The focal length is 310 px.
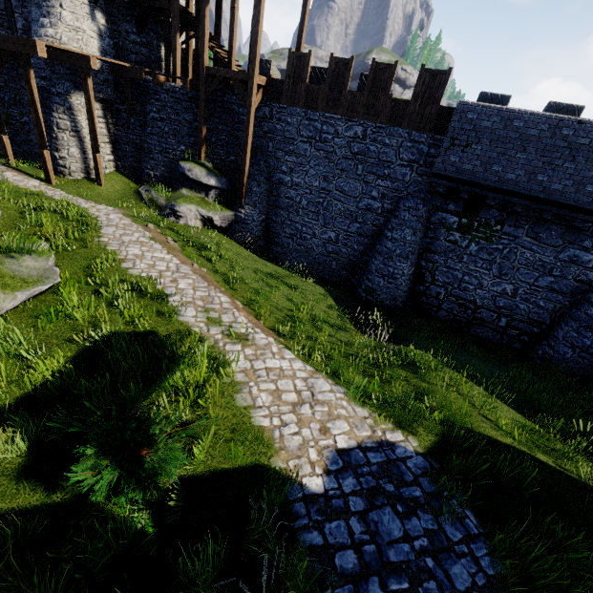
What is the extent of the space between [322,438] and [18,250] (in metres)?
8.29

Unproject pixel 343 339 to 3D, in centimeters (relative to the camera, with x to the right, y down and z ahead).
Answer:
(161, 148, 1057)

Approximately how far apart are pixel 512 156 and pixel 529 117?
1.24 m

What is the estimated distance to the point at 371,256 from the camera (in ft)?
49.4

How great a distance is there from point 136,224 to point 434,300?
1400 cm

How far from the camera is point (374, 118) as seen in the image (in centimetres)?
1332

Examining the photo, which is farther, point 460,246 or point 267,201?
point 267,201

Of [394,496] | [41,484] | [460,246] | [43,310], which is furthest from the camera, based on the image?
[460,246]

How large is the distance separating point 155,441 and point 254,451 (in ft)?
5.07

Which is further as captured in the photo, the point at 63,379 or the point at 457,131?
the point at 457,131

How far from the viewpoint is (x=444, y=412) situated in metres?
6.38

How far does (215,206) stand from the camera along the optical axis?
16.9 meters

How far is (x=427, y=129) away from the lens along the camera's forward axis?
41.2ft

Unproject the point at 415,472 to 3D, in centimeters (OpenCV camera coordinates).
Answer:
(207, 305, 534)

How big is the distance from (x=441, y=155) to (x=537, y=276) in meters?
6.40

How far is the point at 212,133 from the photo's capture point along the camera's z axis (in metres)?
16.8

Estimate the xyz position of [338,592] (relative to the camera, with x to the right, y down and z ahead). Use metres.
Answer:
(0.51, 3.60, 3.73)

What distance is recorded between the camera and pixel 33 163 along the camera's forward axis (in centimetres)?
1849

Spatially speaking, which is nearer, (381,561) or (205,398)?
(381,561)

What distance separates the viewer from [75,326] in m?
6.73

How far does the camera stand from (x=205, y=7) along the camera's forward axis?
13.7 metres

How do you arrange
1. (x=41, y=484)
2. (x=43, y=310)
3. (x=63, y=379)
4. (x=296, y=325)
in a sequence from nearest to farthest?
1. (x=41, y=484)
2. (x=63, y=379)
3. (x=43, y=310)
4. (x=296, y=325)

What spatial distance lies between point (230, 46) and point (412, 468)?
65.7ft
